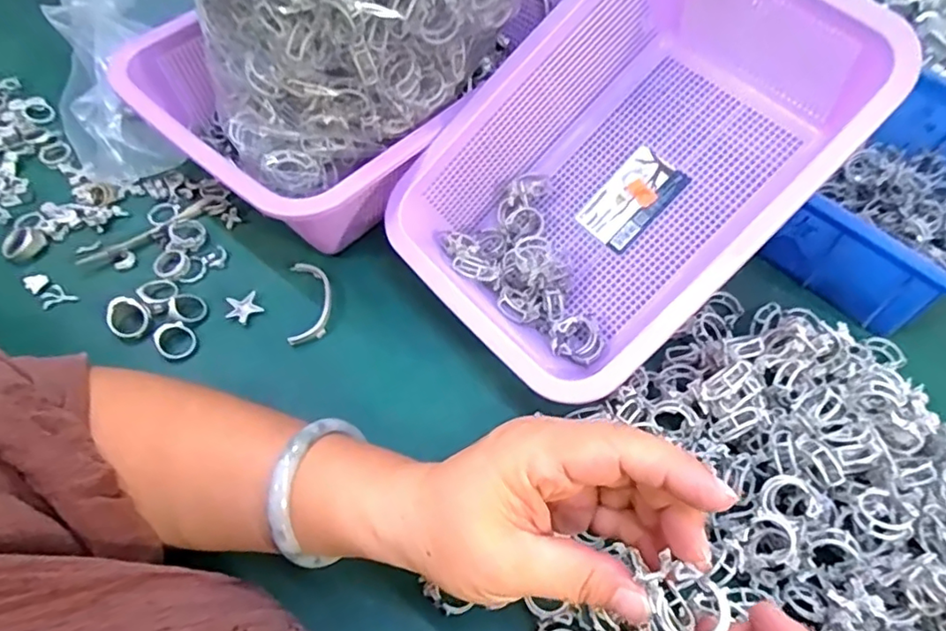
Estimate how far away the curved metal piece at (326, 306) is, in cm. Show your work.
Opposite edges: (303, 262), (299, 345)
Physical size: about 5.7 cm
Size in the image = sqrt((303 - 299)^2 + (345 - 262)^2) = 83 px
Focal length: about 590 px
Depth = focal length * physical size / size in the image = 590 * 5.7 / 83 = 40.5 cm
